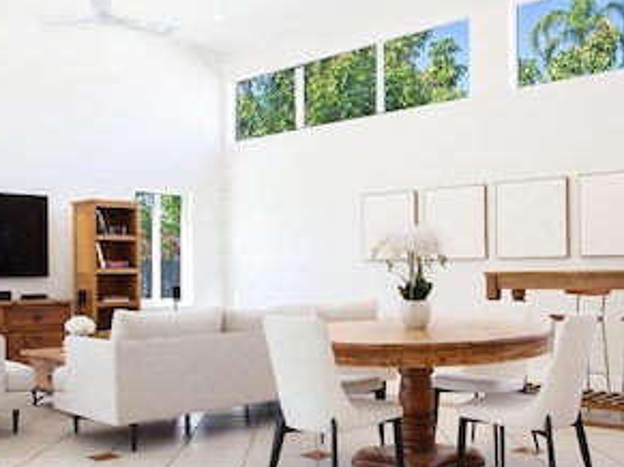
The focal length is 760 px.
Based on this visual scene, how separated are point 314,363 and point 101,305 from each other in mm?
5698

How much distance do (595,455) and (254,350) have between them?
2191 mm

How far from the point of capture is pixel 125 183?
9.28 meters

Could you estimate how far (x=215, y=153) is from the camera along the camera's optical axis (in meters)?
10.2

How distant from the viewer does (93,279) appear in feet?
27.3

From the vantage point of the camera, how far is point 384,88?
28.2 ft

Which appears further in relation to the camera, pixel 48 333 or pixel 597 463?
pixel 48 333

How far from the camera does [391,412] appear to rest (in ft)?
11.0

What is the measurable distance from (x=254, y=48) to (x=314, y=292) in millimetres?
3321

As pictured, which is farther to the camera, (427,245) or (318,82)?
(318,82)

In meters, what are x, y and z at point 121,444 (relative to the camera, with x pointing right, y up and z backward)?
(-1.17, -1.30, -4.58)

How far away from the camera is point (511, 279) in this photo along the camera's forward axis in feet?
18.9

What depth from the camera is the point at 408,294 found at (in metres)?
3.89

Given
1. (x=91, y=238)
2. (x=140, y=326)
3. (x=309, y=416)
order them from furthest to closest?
1. (x=91, y=238)
2. (x=140, y=326)
3. (x=309, y=416)

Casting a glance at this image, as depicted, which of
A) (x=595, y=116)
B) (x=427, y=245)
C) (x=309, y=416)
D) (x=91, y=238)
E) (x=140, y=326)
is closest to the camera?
(x=309, y=416)

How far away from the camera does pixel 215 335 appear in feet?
15.9

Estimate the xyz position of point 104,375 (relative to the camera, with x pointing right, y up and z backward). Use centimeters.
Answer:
(-123, -85, -445)

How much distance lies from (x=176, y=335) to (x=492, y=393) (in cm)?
193

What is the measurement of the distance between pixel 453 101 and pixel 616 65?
1.62 m

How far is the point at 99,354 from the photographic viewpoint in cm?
449

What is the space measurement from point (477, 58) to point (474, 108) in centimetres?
48

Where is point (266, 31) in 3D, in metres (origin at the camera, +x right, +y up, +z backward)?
(-0.55, 2.47, -9.61)

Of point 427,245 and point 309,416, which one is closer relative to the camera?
point 309,416
